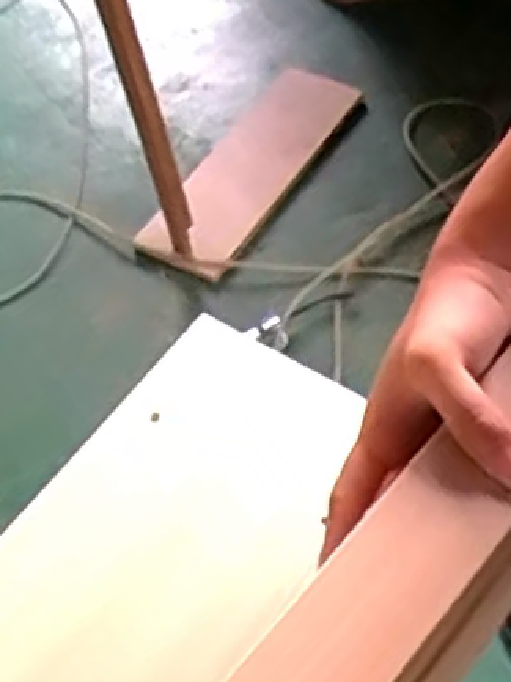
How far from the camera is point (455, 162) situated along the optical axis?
5.410ft

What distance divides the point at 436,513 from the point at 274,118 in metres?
1.37

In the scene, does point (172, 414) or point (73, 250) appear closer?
point (172, 414)

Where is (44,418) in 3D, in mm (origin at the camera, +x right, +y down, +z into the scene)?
(-301, 108, 1518)

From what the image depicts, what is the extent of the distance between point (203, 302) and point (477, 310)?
1129mm

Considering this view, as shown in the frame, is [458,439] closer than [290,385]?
Yes

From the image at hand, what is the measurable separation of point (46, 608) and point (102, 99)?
1.34m

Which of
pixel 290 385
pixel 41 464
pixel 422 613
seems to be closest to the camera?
pixel 422 613

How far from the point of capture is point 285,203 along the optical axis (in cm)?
166.8

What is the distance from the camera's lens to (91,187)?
1.74m

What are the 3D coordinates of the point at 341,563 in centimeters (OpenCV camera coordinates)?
(3.5, 8.9, 44.5)

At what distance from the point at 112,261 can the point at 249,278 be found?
0.22 m

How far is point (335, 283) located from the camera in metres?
1.56

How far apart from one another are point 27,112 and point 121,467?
1310 mm

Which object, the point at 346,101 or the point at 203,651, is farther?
the point at 346,101

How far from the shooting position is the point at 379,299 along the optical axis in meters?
1.54

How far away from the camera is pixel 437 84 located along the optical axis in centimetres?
173.7

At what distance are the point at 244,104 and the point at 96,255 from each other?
0.37 metres

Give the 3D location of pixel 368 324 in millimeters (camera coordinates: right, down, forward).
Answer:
(161, -25, 1506)

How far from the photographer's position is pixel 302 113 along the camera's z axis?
1.75m

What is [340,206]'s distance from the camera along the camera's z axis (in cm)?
165.6

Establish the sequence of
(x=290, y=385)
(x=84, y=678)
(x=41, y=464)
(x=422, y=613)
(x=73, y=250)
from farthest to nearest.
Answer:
(x=73, y=250) → (x=41, y=464) → (x=290, y=385) → (x=84, y=678) → (x=422, y=613)

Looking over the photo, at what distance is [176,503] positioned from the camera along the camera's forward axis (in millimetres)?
623
